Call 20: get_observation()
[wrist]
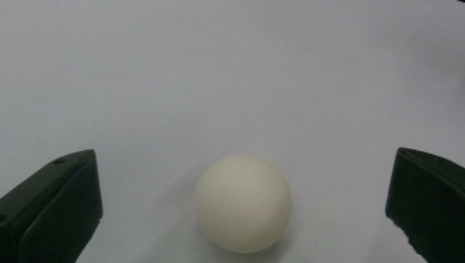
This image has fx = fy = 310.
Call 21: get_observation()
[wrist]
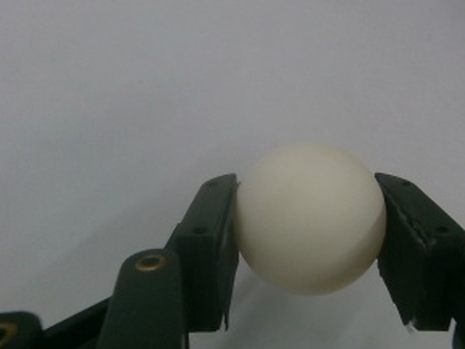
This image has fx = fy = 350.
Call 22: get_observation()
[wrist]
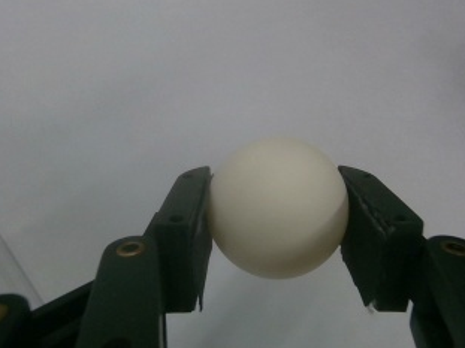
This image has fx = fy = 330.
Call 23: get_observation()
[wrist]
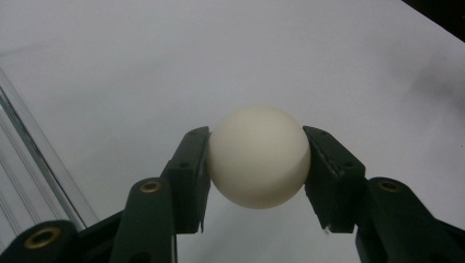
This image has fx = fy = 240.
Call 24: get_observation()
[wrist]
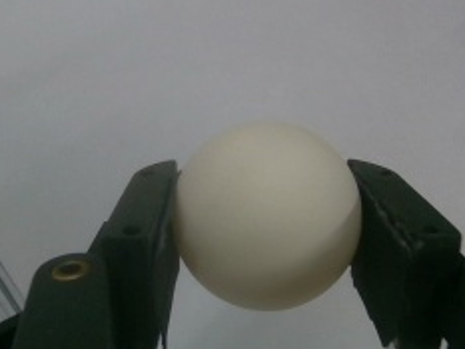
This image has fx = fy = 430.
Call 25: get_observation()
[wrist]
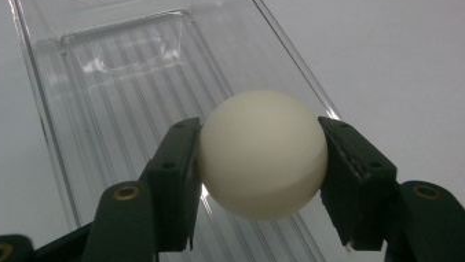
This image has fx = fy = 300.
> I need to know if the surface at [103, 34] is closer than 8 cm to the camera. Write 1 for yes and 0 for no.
0
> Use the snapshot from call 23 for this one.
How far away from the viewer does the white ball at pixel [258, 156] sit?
Approximately 7 cm
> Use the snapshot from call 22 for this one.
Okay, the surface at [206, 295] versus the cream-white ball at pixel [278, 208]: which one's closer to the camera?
The cream-white ball at pixel [278, 208]
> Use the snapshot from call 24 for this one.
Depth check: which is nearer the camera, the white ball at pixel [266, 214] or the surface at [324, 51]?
The white ball at pixel [266, 214]
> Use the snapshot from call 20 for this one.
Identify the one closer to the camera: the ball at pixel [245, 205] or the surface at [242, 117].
The ball at pixel [245, 205]
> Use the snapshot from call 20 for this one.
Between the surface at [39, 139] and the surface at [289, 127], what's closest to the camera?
The surface at [39, 139]
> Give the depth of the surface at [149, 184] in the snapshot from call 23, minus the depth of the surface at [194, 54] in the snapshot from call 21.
-13 cm
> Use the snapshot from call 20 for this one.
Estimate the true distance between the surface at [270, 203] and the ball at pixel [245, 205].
Approximately 1 cm
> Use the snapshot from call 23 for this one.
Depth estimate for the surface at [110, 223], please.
Approximately 6 cm
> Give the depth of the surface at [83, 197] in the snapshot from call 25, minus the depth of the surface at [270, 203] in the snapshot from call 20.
5 cm
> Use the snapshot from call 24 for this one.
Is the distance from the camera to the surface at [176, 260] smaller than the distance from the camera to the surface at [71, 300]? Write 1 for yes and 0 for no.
0
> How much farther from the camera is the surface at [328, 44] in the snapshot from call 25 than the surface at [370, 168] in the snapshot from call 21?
6 cm
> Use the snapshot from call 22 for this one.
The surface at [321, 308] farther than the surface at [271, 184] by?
Approximately 11 cm
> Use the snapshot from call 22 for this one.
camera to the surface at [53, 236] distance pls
Approximately 17 cm
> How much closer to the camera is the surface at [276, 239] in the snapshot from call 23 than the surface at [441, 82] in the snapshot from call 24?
14 cm
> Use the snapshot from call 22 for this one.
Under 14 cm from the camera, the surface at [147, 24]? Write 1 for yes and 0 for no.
0
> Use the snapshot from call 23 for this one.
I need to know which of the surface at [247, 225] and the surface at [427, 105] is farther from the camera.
The surface at [427, 105]
